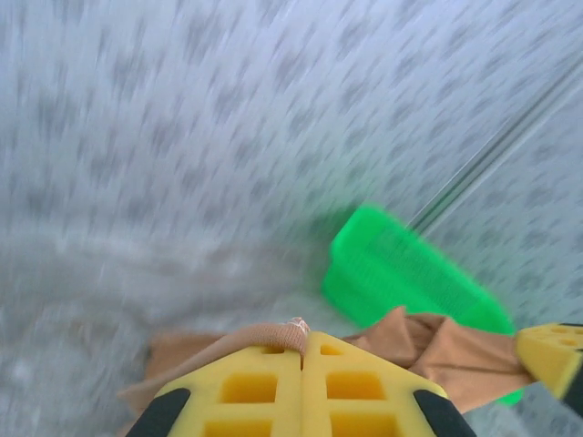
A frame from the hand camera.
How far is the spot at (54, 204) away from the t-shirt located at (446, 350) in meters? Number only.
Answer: 0.472
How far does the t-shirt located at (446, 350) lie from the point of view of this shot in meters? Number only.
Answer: 0.230
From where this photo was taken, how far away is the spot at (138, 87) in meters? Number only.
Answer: 0.386
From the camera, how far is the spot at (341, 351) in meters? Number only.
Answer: 0.078
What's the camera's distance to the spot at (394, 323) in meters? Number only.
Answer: 0.226
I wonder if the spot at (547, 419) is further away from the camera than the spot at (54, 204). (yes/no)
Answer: yes
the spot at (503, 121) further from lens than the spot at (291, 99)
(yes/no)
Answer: yes
